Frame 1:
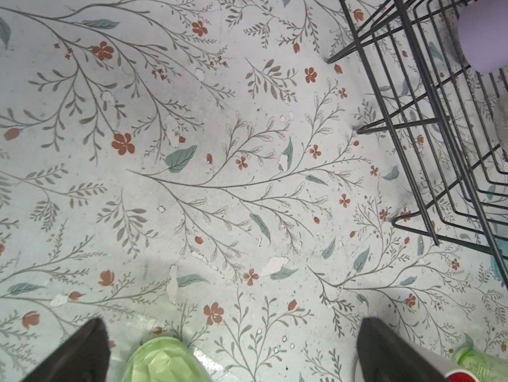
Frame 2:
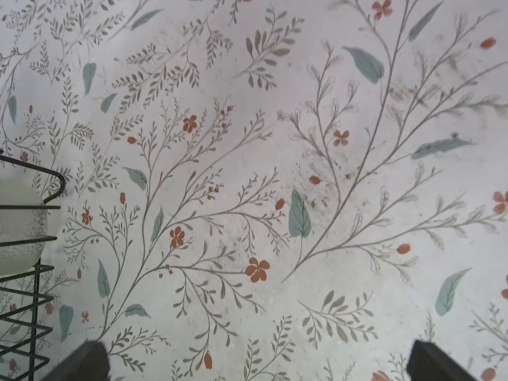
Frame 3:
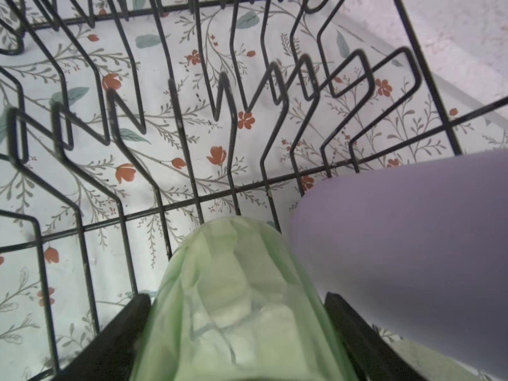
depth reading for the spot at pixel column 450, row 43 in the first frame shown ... 40 centimeters
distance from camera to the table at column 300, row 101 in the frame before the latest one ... 23 centimeters
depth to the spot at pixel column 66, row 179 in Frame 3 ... 15 centimeters
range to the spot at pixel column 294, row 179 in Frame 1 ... 30 centimeters
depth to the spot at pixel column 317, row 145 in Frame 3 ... 20 centimeters
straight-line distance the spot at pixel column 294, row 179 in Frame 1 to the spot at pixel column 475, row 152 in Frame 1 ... 30 centimeters
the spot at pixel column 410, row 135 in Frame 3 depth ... 22 centimeters
